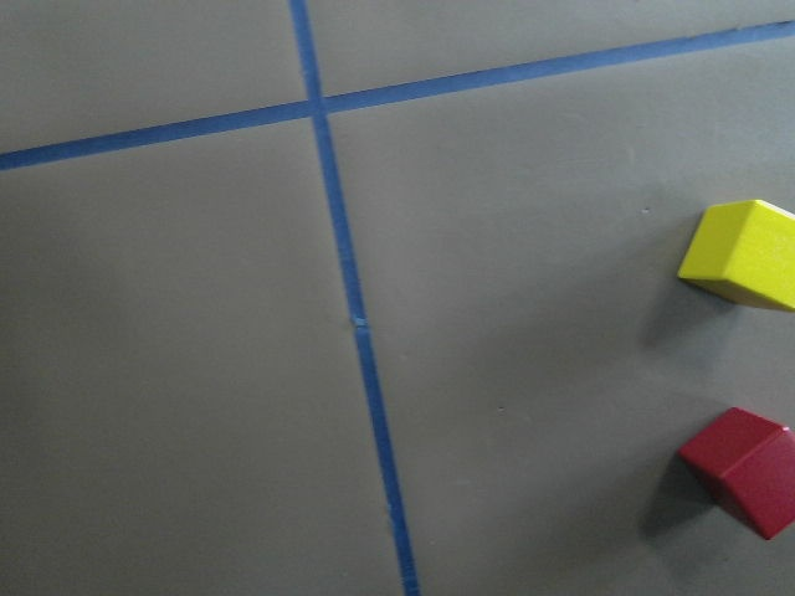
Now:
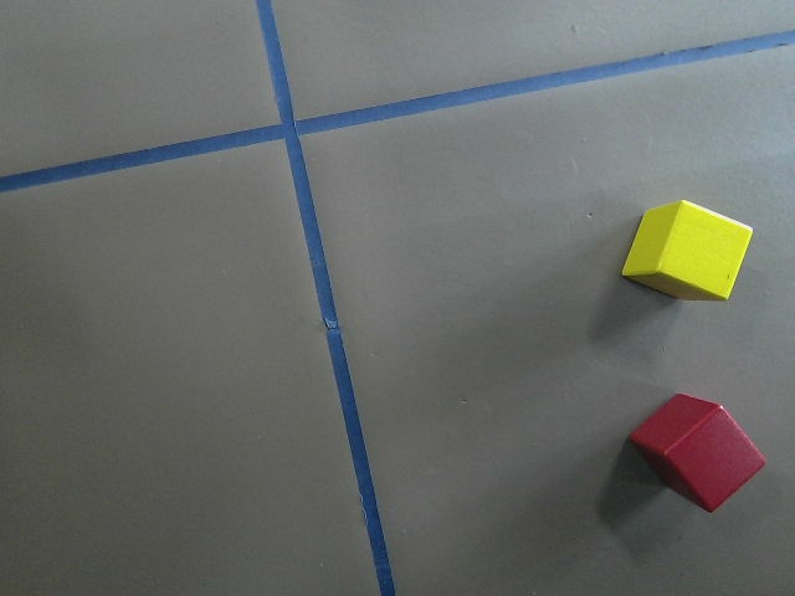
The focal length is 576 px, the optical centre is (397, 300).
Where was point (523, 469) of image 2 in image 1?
[561, 483]
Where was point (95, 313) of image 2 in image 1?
[104, 305]
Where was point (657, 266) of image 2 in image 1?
[723, 272]
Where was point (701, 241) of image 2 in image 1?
[774, 244]
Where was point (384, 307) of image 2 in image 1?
[416, 305]
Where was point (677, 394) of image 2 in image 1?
[733, 408]
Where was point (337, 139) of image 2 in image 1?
[369, 119]
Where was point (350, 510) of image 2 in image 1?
[375, 521]
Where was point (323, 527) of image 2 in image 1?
[345, 537]
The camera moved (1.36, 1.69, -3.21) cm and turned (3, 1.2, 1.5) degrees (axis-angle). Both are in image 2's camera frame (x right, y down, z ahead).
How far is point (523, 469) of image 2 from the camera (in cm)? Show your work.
Match in image 1: (561, 483)
Lens distortion: small
Corrected for the turn = (561, 483) rotated by (-3, -1.2, -1.5) degrees = (556, 511)
Parallax in y = 511 - 469 = 42 px
Pixels from centre = 511 - 300 = 211 px
Depth = (focal length * move down - pixels from centre * move ahead) / parallax = (576 * 1.69 - 211 * (-3.21)) / 42 = (973.44 - (-677.31)) / 42 = 1650.75 / 42 = 39.3 cm
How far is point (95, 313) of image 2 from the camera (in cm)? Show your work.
Match in image 1: (104, 305)
Lens distortion: small
Corrected for the turn = (104, 305) rotated by (-3, -1.2, -1.5) degrees = (89, 343)
Parallax in y = 343 - 313 = 30 px
Pixels from centre = 343 - 300 = 43 px
Depth = (focal length * move down - pixels from centre * move ahead) / parallax = (576 * 1.69 - 43 * (-3.21)) / 30 = (973.44 - (-138.03)) / 30 = 1111.47 / 30 = 37.0 cm
